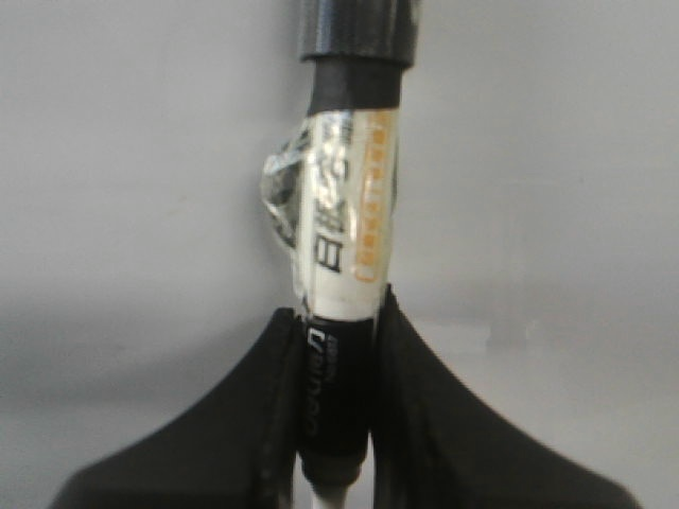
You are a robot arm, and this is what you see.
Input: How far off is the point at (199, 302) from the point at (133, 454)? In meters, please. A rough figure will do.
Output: around 0.09 m
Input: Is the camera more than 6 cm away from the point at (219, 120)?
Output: yes
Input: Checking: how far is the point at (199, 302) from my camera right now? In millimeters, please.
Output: around 149 mm
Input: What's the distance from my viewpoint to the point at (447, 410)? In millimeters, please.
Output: around 79 mm
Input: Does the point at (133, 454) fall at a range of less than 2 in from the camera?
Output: no
